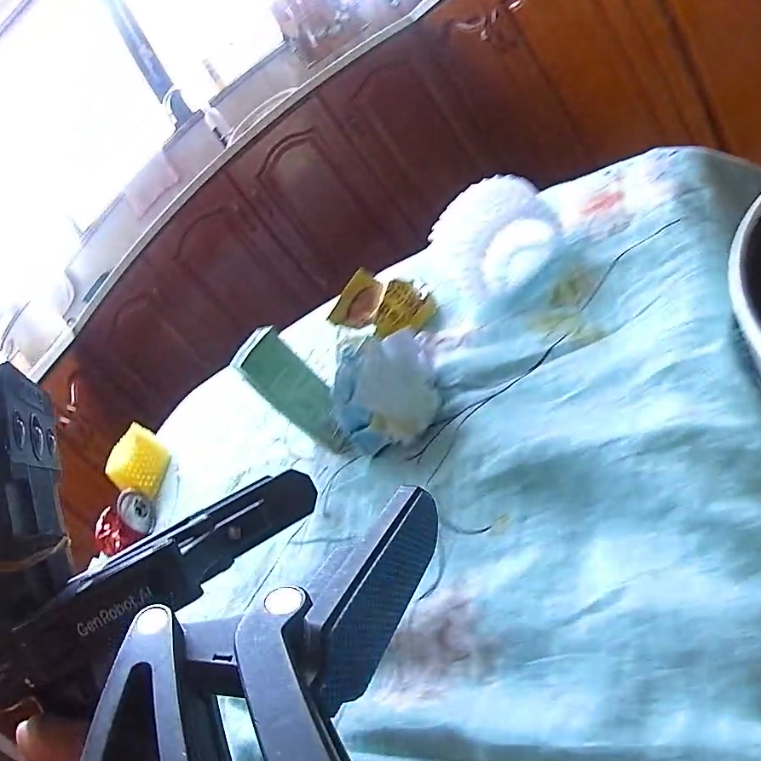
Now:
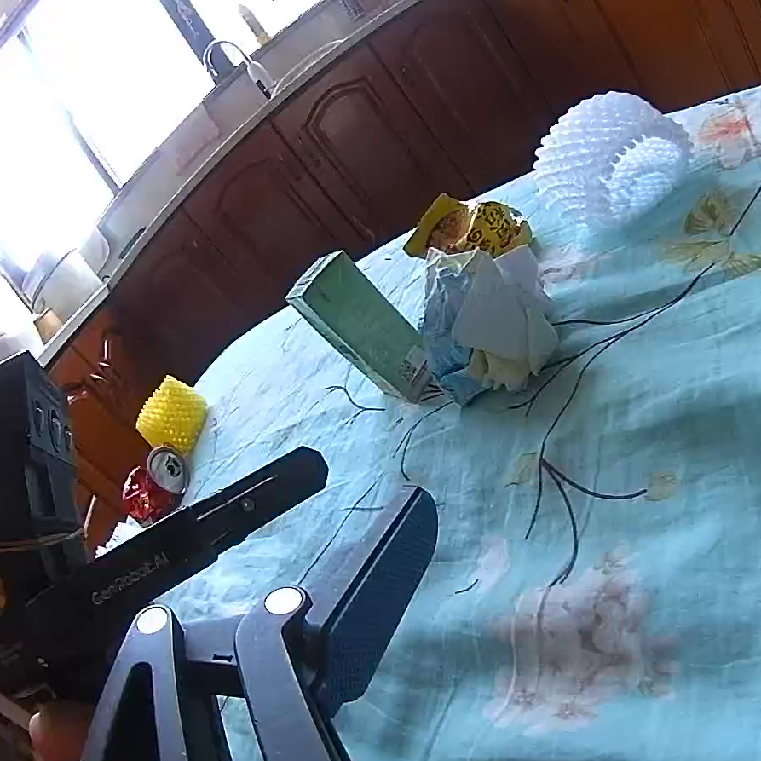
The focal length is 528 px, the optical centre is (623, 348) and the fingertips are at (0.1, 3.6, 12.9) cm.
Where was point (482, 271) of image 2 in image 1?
[372, 351]
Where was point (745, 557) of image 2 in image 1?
[549, 581]
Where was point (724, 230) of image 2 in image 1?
[580, 304]
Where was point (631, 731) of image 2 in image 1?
[466, 709]
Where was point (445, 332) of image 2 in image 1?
[349, 399]
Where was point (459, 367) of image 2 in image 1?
[364, 426]
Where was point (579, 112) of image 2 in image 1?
[464, 199]
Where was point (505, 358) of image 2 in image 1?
[398, 419]
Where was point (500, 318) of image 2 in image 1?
[390, 387]
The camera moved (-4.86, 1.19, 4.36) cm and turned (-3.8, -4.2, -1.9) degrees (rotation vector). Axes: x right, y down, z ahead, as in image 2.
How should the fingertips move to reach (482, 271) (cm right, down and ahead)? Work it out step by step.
In image 1: (372, 351)
Lens distortion: too large to triangulate
Depth ≈ 19.9 cm
Right of the camera ≈ -5.5 cm
Down from the camera ≈ -3.0 cm
From the fingertips = (right, down, depth) - fingertips = (-5.5, -3.0, 19.9) - (0.1, 3.6, 12.9) = (-5.6, -6.6, 7.0) cm
Between the fingers? no
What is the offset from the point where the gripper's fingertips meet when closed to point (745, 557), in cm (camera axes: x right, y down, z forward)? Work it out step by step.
In image 1: (549, 581)
Lens distortion: too large to triangulate
Depth ≈ 13.3 cm
Right of the camera ≈ 3.3 cm
Down from the camera ≈ 5.7 cm
From the fingertips = (right, down, depth) - fingertips = (3.3, 5.7, 13.3) - (0.1, 3.6, 12.9) = (3.2, 2.1, 0.4) cm
Between the fingers? no
